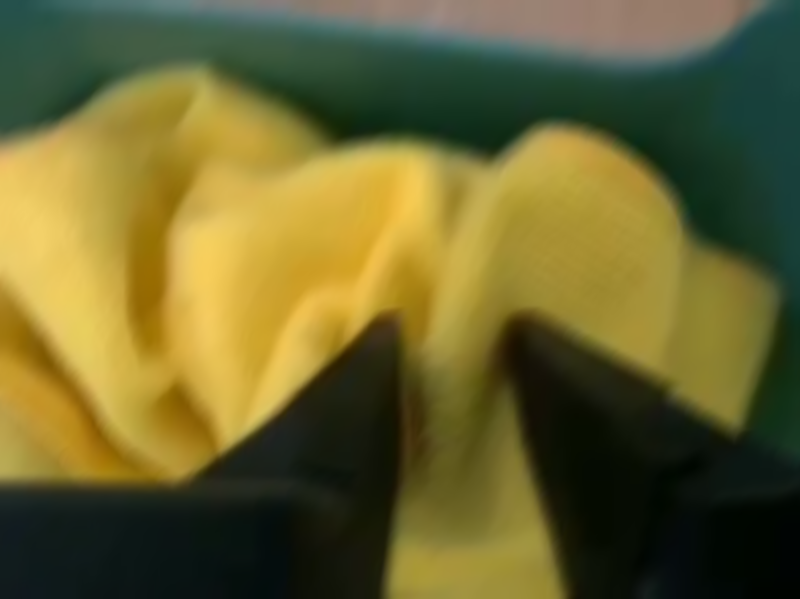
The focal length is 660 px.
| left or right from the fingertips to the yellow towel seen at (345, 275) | left |
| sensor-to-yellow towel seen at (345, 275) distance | 12 centimeters |
